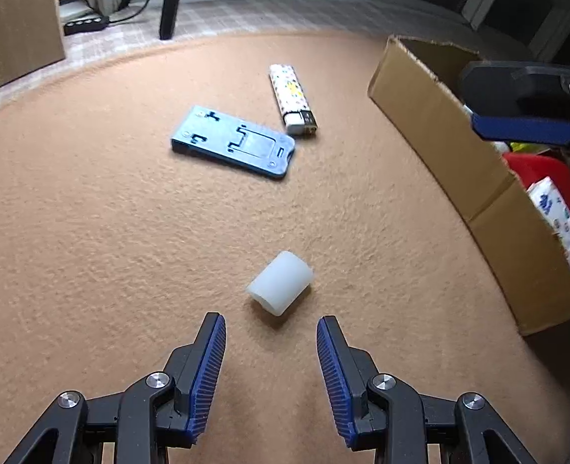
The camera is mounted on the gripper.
Looking through the camera, the small white cylinder at (281, 282) is about fifteen centimetres away.
From the viewpoint of this photo, the spot at (301, 256) is seventeen centimetres away.
Relative to the camera, the flat blue plastic plate at (234, 142) sits at a depth of nineteen centimetres.
The small white cylinder at (281, 282) and the box at (434, 134) sit about seventeen centimetres from each other.
